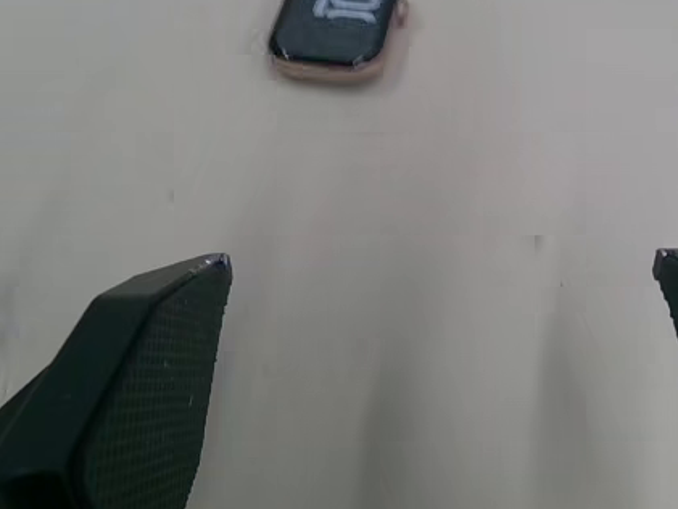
Checking: how far is the spot at pixel (218, 208) from my camera right now? A rough figure will do. Use a full sentence.
Answer: From where the picture was taken, the spot at pixel (218, 208) is about 16 centimeters away.
In this picture, how far from the camera is the spot at pixel (342, 218)? A rough figure will do. Use a full sentence.
Answer: Along the camera's viewing axis, the spot at pixel (342, 218) is 16 centimeters out.
Give the 3D distance separating the spot at pixel (342, 218) and the spot at pixel (395, 289). A rough figure will do. Use a full sentence.
Answer: In the real scene, the spot at pixel (342, 218) and the spot at pixel (395, 289) are separated by 2 centimeters, point to point.
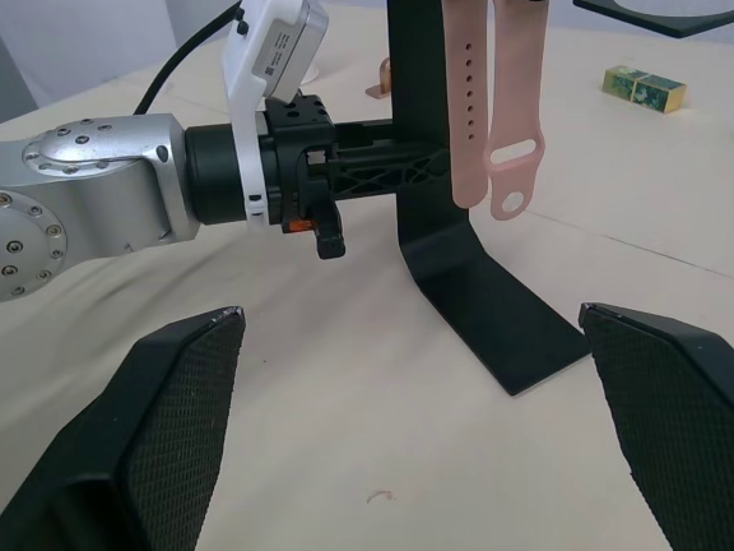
Checking: how far is the spot at pixel (649, 124) from my camera right now? A rough figure will do. Use a full sentence.
Answer: From where the picture was taken, the spot at pixel (649, 124) is about 43 centimeters away.
In this picture, how far from the camera is the spot at pixel (659, 485)? A rough figure will do. Use a full sentence.
Answer: Along the camera's viewing axis, the spot at pixel (659, 485) is 8 centimeters out.
Give the 3D distance separating the spot at pixel (659, 485) and the spot at pixel (235, 54). A rough figure will do. Use a full sentence.
Answer: In the real scene, the spot at pixel (659, 485) and the spot at pixel (235, 54) are separated by 20 centimeters, point to point.
